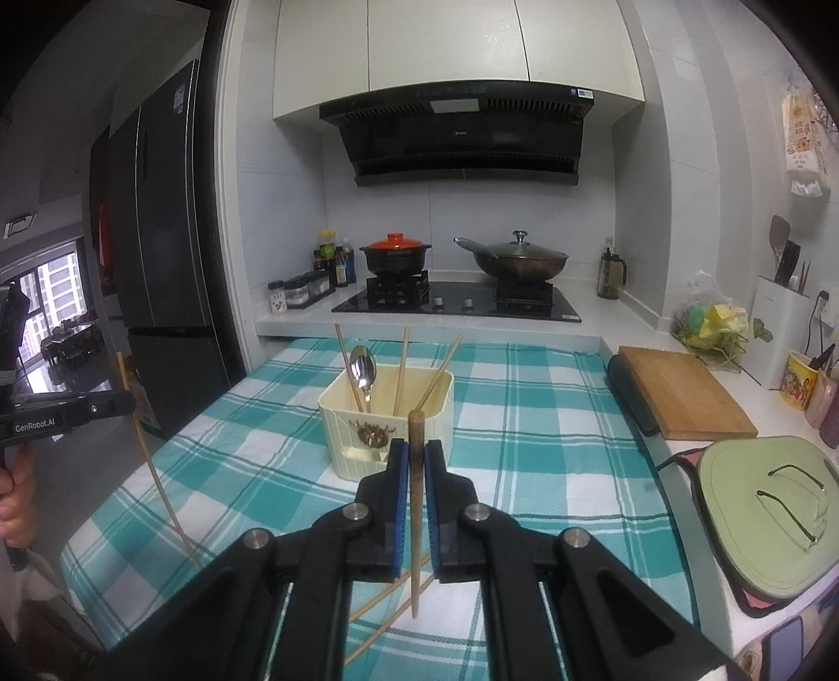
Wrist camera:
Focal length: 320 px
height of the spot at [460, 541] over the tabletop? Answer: 10.6 inches
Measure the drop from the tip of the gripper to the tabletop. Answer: 9.7 inches
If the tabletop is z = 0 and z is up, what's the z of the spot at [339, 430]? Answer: 3.6 inches
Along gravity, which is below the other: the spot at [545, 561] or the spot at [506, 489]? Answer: The spot at [506, 489]
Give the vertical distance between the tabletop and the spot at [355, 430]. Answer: 3.8 inches
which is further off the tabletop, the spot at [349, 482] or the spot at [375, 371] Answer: The spot at [375, 371]
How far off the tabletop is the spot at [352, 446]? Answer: 2.6 inches
